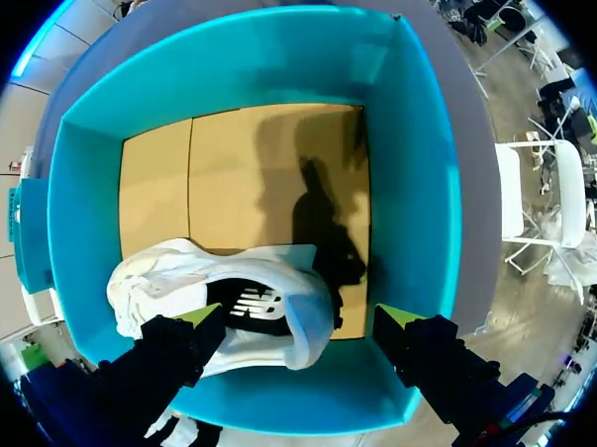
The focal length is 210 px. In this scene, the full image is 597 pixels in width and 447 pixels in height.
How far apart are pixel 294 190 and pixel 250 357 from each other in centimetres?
16.9

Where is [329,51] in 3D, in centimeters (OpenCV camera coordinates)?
(2.5, -14.3, 12.9)

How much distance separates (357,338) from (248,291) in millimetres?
149

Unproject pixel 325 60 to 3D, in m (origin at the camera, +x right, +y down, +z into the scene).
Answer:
(0.023, -0.143, 0.142)

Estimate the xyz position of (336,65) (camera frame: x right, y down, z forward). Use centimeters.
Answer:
(3.4, -14.4, 14.8)

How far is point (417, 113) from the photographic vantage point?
10.1cm

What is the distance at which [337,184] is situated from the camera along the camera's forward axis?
220 mm

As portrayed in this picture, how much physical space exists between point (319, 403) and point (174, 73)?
32.0cm

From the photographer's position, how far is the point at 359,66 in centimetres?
14.5

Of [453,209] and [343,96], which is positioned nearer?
[453,209]

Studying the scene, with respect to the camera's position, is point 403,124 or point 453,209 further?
point 403,124

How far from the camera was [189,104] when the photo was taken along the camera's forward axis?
19.3 cm

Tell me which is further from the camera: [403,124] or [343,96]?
[343,96]

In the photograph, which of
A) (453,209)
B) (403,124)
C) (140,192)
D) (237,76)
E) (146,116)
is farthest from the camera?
(140,192)

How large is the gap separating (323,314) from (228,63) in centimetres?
21.7

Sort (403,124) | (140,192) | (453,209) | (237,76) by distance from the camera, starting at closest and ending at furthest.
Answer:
1. (453,209)
2. (403,124)
3. (237,76)
4. (140,192)

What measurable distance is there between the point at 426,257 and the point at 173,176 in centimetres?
27.7

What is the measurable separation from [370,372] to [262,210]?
0.679 feet

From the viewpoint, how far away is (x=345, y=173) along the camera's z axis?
0.219 metres

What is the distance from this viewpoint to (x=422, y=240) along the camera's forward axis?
0.365ft

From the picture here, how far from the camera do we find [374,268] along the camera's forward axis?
0.678ft

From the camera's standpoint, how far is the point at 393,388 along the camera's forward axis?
0.405 feet

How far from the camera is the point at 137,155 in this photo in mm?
232
